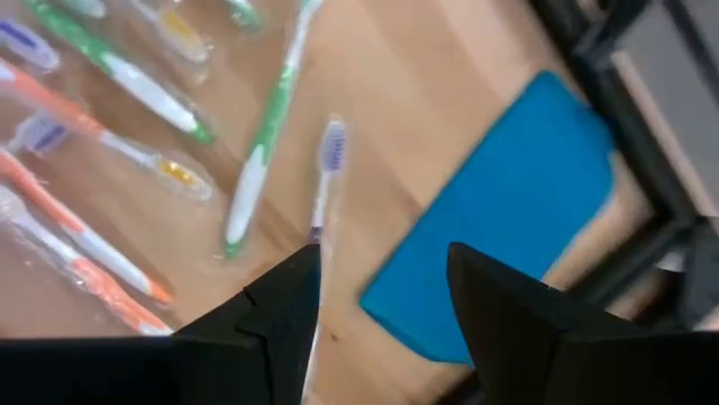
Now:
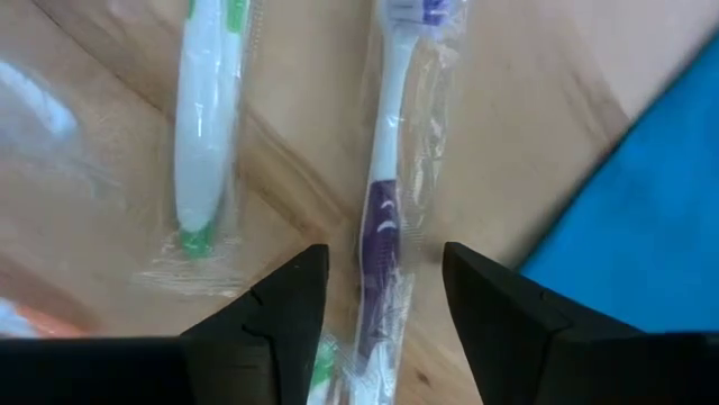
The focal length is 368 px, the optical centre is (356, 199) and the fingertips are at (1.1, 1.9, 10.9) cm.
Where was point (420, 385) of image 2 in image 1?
[332, 341]
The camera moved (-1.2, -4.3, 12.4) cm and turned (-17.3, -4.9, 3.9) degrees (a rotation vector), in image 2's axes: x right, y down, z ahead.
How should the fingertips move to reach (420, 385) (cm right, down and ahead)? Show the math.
In image 1: (332, 341)
Lens distortion: small
Corrected for the turn = (332, 341) rotated by (17.3, 4.9, -3.9) degrees = (370, 224)
Shift in y = 224 - 385 = -161 px
Pixels from centre = 224 - 199 = 25 px
Depth = (focal length * move down - pixels from centre * move ahead) / shift = (368 * (-4.3) - 25 * 12.4) / (-161) = (-1582.4 - 310) / (-161) = -1892.4 / (-161) = 11.8 cm
Right of the camera = (x - centre x) * depth / focal length = (420 - 356) * 11.8 / 368 = 2.1 cm
Down from the camera = (y - centre y) * depth / focal length = (385 - 199) * 11.8 / 368 = 6.0 cm
Offset = (right, down, depth) - fingertips = (2.1, 6.0, 11.8) - (1.1, 1.9, 10.9) = (1.0, 4.1, 0.9) cm
Between the fingers? no
